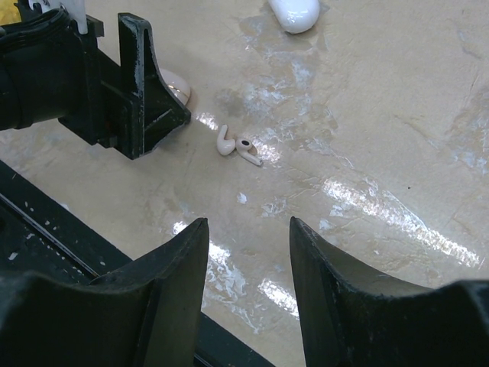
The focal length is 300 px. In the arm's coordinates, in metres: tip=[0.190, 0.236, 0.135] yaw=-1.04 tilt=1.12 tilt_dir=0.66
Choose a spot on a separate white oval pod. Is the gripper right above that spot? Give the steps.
Separate white oval pod: pixel (298, 15)
Spot straight below the gripper: (284, 239)
Offset right in the picture ≈ 0.023 m
Offset up in the picture ≈ 0.201 m
Picture right, in the arm's axes = (cos(yaw), sin(yaw)) = (cos(-1.04), sin(-1.04)) = (0.506, -0.862)
Picture up, in the arm's axes = (-sin(yaw), cos(yaw)) = (0.862, 0.506)
Move = offset right * picture right + offset up * picture up = 0.023 * (0.506, -0.862) + 0.201 * (0.862, 0.506) = (0.185, 0.082) m
Target = tip + move = (0.190, 0.236) + (0.185, 0.082) = (0.375, 0.318) m
Distance to move = sqrt(0.185^2 + 0.082^2) = 0.202 m
Lined up (within 0.02 m)? 0.202 >= 0.02, so no
